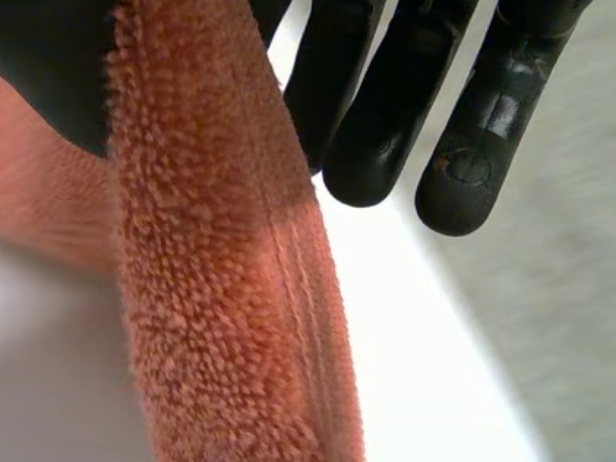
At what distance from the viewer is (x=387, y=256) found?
0.660 m

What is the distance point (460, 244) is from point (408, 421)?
0.882ft

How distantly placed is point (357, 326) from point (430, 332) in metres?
0.132

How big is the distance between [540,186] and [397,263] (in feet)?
0.616

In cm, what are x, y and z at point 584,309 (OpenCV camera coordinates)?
(31.7, 9.0, 67.7)

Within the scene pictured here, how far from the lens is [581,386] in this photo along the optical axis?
698mm

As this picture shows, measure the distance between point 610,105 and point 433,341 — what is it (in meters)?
0.313

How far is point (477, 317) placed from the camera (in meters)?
0.745

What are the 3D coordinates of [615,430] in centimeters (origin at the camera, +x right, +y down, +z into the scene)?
(35.6, 23.2, 68.8)

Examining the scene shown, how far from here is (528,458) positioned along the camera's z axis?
684 mm

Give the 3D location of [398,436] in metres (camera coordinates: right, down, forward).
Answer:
(0.081, 0.183, 0.523)

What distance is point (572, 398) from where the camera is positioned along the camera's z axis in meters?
0.706

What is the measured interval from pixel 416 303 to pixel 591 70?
0.312 meters

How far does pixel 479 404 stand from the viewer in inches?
25.64

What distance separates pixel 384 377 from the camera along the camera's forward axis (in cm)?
55.0

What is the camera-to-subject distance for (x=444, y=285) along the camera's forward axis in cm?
72.4

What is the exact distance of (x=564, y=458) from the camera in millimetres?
726

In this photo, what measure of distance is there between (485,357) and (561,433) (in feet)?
0.435
